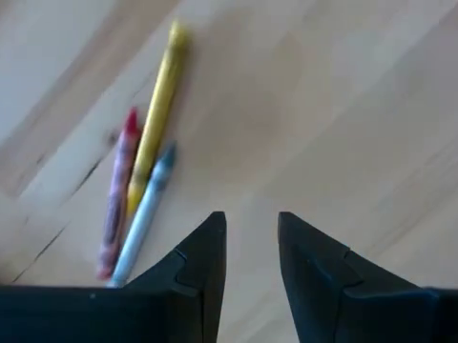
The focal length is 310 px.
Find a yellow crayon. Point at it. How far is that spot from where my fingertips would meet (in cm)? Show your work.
Where the fingertips would meet: at (255, 228), depth ≈ 11.0 cm
Yellow crayon: at (171, 67), depth ≈ 14.0 cm
Ahead = object depth - fingertip depth = 14.0 - 11.0 = 3.0 cm
Right of the fingertips ≈ -3.5 cm
Down from the fingertips ≈ -6.8 cm
Total distance = sqrt(ahead^2 + right^2 + down^2) = sqrt(3.0^2 + (-3.5)^2 + (-6.8)^2) = 8.2 cm
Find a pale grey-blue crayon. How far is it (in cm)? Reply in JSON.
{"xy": [162, 170], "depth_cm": 15.2}
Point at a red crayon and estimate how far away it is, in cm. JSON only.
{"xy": [126, 147], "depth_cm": 14.9}
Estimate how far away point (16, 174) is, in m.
0.161
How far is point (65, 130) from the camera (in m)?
0.154
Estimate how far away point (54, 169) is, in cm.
15.9
